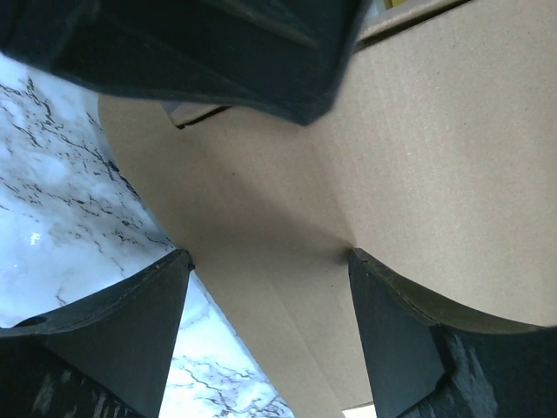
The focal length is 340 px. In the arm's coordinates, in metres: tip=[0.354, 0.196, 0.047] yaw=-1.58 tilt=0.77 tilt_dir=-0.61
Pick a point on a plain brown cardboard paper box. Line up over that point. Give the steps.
Plain brown cardboard paper box: at (428, 170)
Going straight down, the gripper lands at: (266, 256)
Offset right in the image ≈ 0.052 m
Offset up in the image ≈ 0.038 m
Image right, in the arm's axes = (cos(yaw), sin(yaw)) = (cos(-1.58), sin(-1.58)) = (-0.009, -1.000)
Image up, in the arm's axes = (-sin(yaw), cos(yaw)) = (1.000, -0.009)
Move = offset right * image right + offset up * image up = 0.052 * (-0.009, -1.000) + 0.038 * (1.000, -0.009) = (0.038, -0.052) m
New position = tip + move = (0.354, 0.196) + (0.038, -0.052) = (0.392, 0.144) m
Distance to move = sqrt(0.038^2 + (-0.052)^2) = 0.064 m
Lined up before moving (within 0.02 m)? 0.064 >= 0.02, so no
